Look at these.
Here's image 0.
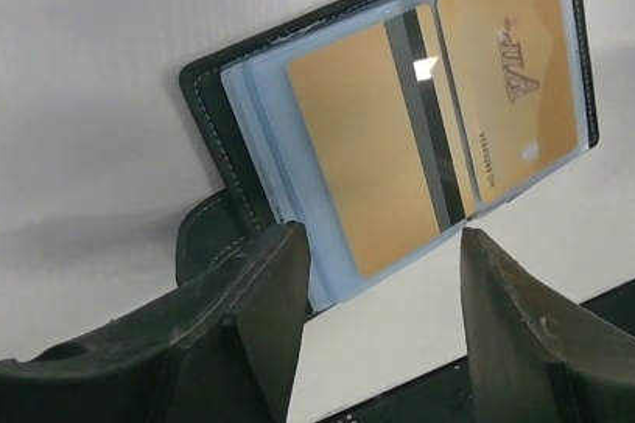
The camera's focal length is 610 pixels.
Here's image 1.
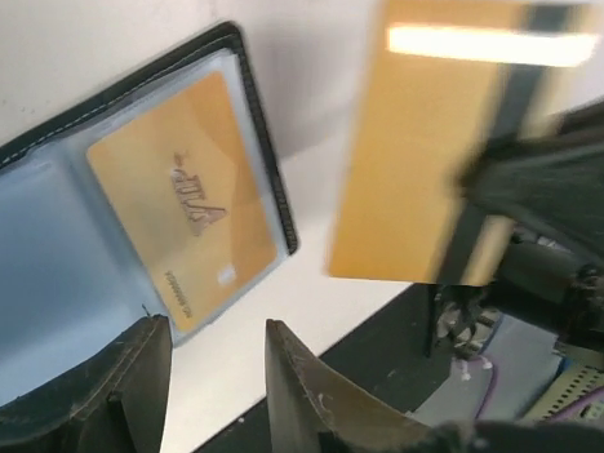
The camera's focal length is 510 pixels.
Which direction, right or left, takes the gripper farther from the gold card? right
